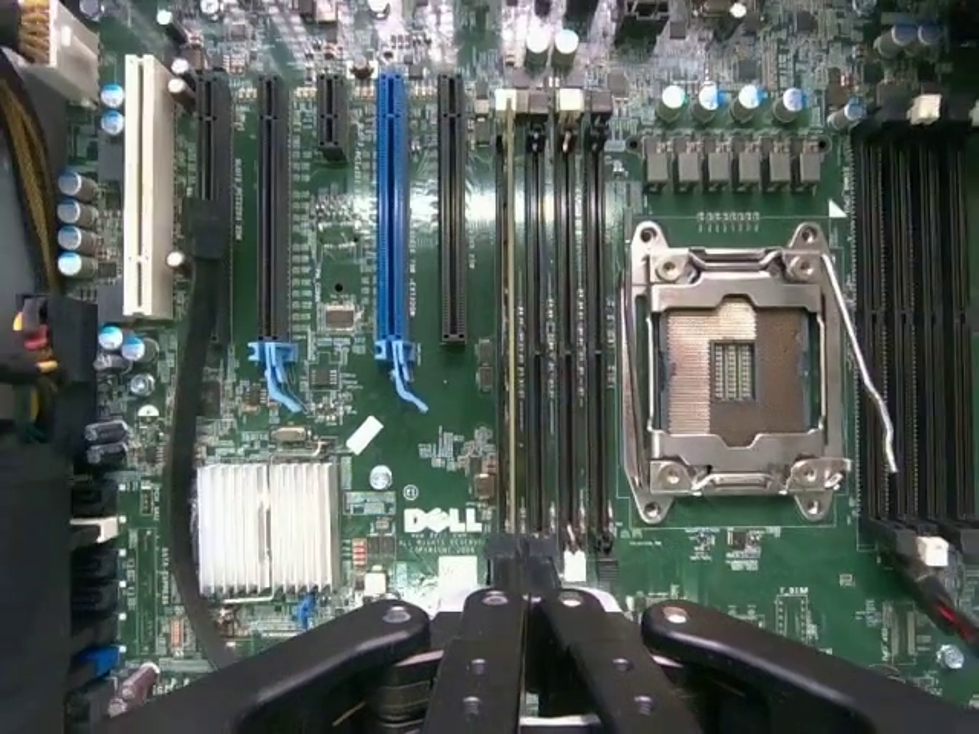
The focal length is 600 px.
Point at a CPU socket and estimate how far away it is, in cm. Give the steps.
Location: (728, 332)
Edges: (731, 249), (736, 494)
Apparent size = sqrt((736 - 731)**2 + (494 - 249)**2) = 245 px
True size ~ 8.3 cm
Depth = focal length * true size / apparent size = 600 * 8.3 / 245 = 20.3 cm
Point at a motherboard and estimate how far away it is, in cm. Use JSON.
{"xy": [548, 259], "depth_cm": 20.6}
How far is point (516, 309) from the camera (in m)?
0.21
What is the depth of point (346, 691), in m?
0.09
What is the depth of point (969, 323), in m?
0.20
